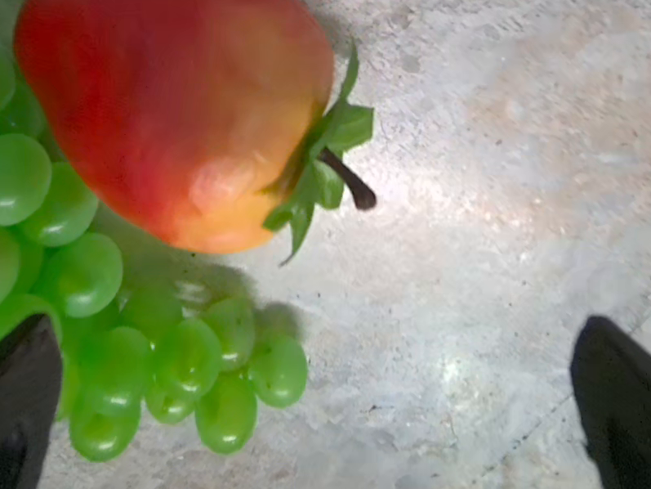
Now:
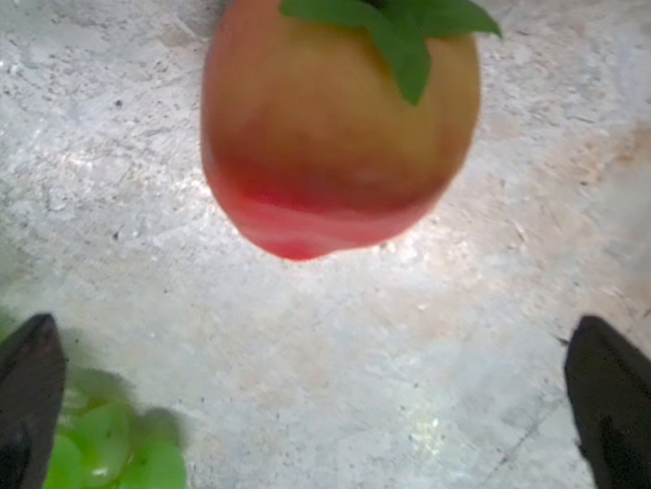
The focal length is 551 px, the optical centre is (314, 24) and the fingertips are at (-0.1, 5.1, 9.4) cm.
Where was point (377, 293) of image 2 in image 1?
[491, 191]
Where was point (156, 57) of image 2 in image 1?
out of view
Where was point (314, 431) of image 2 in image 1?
[423, 326]
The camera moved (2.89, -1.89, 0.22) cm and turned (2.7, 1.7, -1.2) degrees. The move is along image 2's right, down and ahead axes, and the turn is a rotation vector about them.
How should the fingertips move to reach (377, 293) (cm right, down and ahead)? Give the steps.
Same point in image 1: (491, 191)
Lens distortion: small
Without the rotation = (491, 191) rotated by (-2.7, -1.7, 1.2) degrees = (472, 222)
Parallax in x = 472 - 377 = 95 px
Pixels from centre = 472 - 314 = 158 px
Depth = (focal length * move right - pixels from centre * move ahead) / parallax = (551 * 2.89 - 158 * 0.22) / 95 = (1592.39 - 34.76) / 95 = 1557.63 / 95 = 16.4 cm
Right of the camera: about 1.9 cm
Down from the camera: about 7.5 cm
From the fingertips = (right, down, depth) - fingertips = (1.9, 7.5, 16.4) - (-0.1, 5.1, 9.4) = (2.0, 2.4, 7.0) cm
Between the fingers? no
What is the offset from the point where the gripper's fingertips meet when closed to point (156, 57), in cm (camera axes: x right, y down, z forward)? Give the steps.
Same point in image 1: out of view, so can't triangulate
Depth: about 14.1 cm
Right of the camera = (x - centre x) * depth / focal length = (156 - 314) * 14.1 / 551 = -4.0 cm
Down from the camera = (y - centre y) * depth / focal length = (57 - 24) * 14.1 / 551 = 0.8 cm
From the fingertips = (right, down, depth) - fingertips = (-4.0, 0.8, 14.1) - (-0.1, 5.1, 9.4) = (-3.9, -4.3, 4.7) cm
Between the fingers? no
